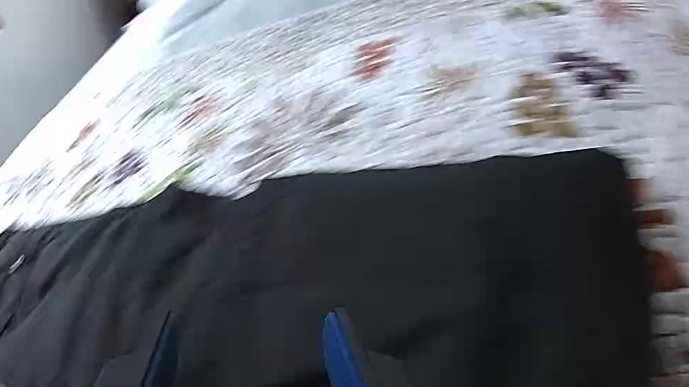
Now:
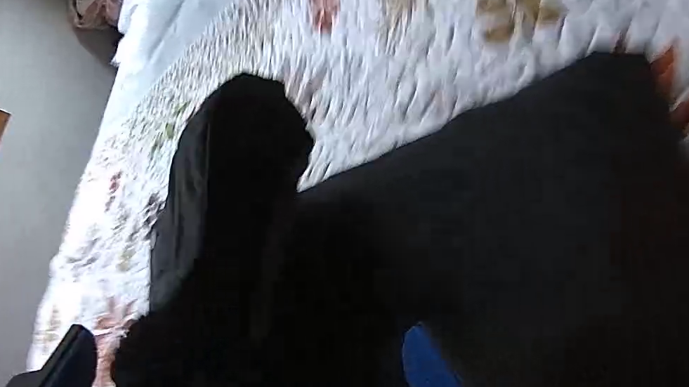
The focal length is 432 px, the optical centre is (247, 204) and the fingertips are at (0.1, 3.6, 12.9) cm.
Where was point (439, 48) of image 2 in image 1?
[474, 125]
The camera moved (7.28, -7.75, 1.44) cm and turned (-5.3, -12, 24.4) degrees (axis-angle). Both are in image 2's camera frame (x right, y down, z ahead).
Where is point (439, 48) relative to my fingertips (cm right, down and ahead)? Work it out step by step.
Same point in image 1: (474, 125)
Lens distortion: too large to triangulate
Depth ≈ 25.8 cm
Right of the camera ≈ 13.0 cm
Down from the camera ≈ -10.6 cm
From the fingertips = (right, down, depth) − fingertips = (13.0, -10.6, 25.8) − (0.1, 3.6, 12.9) = (12.9, -14.2, 12.9) cm
If I closed now, would that point be between the fingertips? no
